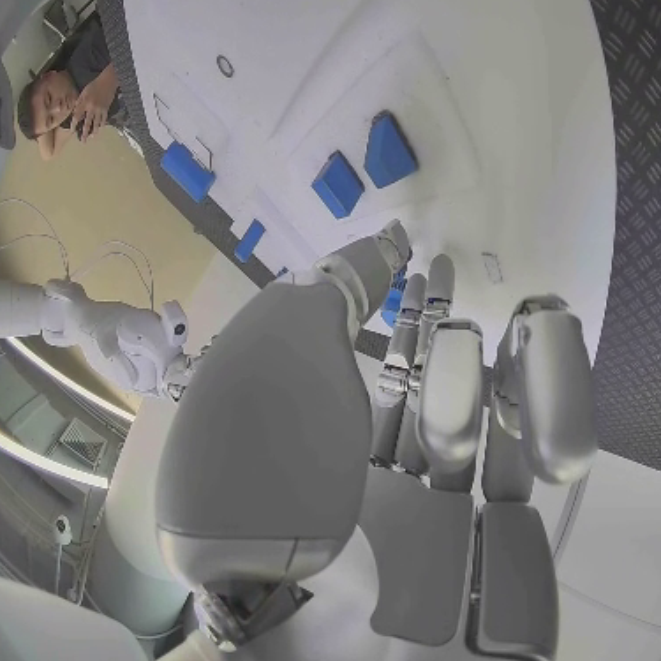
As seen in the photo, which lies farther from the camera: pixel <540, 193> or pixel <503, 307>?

pixel <503, 307>

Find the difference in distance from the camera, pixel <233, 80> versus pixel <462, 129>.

35 millimeters

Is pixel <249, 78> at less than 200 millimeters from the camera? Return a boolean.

true

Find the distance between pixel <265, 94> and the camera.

100 millimeters

